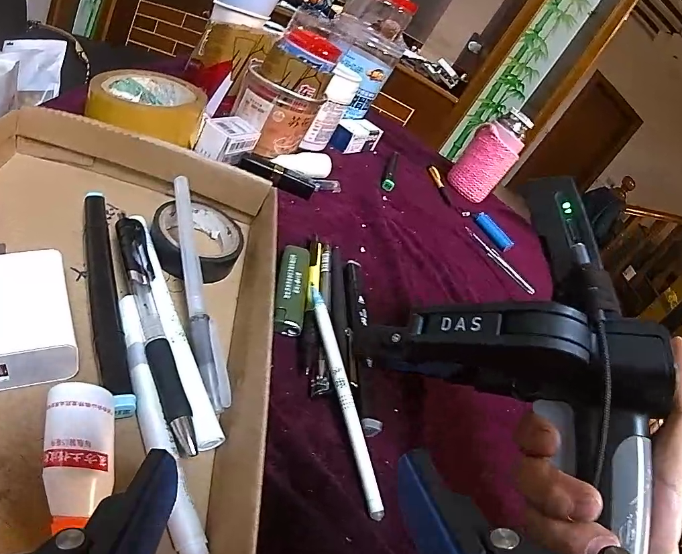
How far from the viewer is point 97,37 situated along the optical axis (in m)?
1.13

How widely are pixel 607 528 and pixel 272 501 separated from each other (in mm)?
153

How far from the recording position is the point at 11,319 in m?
0.12

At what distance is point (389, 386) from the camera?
10.34 inches

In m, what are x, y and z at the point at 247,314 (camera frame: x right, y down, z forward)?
(-0.049, 0.019, 0.213)

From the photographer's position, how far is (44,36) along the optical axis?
89.0cm

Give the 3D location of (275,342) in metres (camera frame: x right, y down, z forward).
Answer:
(-0.039, 0.039, 0.239)

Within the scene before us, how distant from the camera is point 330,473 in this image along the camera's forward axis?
0.19m

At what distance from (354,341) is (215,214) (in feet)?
0.40

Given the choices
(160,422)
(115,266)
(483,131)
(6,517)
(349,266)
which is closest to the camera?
(6,517)

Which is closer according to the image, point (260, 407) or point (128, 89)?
point (260, 407)

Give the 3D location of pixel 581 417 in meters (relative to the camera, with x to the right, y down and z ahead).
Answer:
(0.110, 0.057, 0.155)

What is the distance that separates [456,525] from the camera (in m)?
0.08

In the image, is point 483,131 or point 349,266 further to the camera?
point 483,131

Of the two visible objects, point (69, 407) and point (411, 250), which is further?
point (411, 250)

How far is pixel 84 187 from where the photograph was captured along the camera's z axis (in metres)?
0.23

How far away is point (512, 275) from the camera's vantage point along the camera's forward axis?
550 mm

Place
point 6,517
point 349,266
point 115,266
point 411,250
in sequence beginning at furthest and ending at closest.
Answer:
point 411,250 → point 349,266 → point 115,266 → point 6,517

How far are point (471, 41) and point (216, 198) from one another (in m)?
1.38

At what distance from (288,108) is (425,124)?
1051 mm

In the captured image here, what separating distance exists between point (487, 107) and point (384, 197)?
1133mm

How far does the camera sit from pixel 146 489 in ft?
0.27

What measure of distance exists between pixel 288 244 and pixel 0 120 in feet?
0.78
